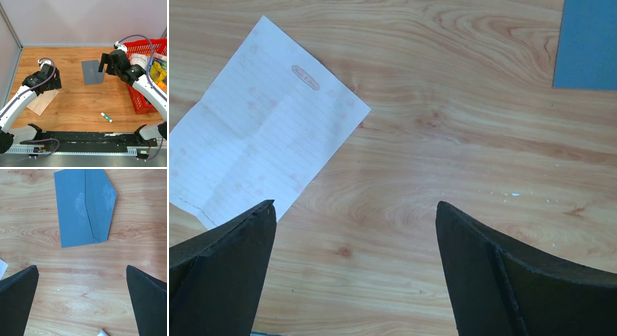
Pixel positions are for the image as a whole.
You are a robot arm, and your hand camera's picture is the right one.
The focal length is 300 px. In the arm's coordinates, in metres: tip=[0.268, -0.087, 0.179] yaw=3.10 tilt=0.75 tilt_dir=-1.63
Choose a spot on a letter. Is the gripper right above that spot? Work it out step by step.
Letter: pixel (256, 132)
Spot straight below the gripper: (352, 164)
Gap right in the image ≈ -0.098 m
Gap up in the image ≈ 0.033 m
Image right, in the arm's axes = (cos(yaw), sin(yaw)) = (cos(3.10), sin(3.10)) = (-0.999, 0.042)
Image up, in the arm's axes = (-sin(yaw), cos(yaw)) = (-0.042, -0.999)
Move = gap right × image right + gap up × image up = -0.098 × (-0.999, 0.042) + 0.033 × (-0.042, -0.999) = (0.097, -0.037) m
Goal = tip + move = (0.268, -0.087) + (0.097, -0.037) = (0.365, -0.124) m
Distance to move = √(0.097² + (-0.037)²) = 0.104 m
Lined up (within 0.02 m)? 0.104 ≥ 0.02, so no
